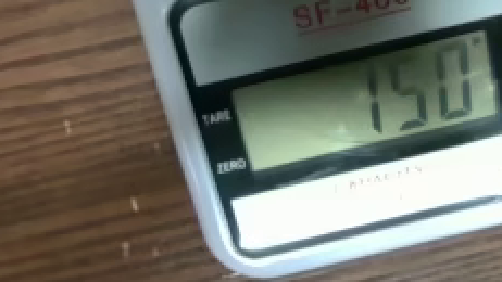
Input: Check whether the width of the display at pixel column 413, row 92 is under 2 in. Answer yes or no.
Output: yes
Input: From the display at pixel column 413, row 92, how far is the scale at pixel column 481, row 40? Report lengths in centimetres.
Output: 1.7 cm
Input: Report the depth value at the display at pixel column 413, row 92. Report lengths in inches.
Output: 5.6 in
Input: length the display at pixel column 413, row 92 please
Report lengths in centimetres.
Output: 5.2 cm
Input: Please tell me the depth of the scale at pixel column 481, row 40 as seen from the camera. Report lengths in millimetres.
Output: 139 mm
